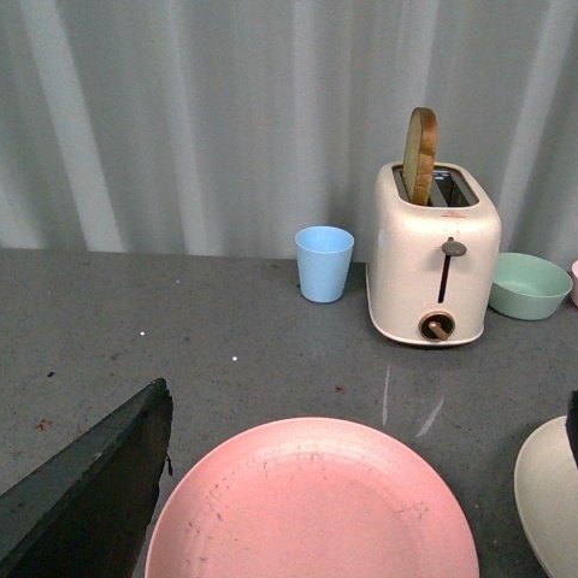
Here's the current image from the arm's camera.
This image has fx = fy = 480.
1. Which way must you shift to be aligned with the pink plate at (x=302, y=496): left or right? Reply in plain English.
The lateral correction needed for the pink plate at (x=302, y=496) is to the left.
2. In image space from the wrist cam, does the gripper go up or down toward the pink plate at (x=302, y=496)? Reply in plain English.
Judging by the wrist camera, the tool tip reaches alignment with the pink plate at (x=302, y=496) by moving down.
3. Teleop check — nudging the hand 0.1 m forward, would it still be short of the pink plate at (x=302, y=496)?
yes
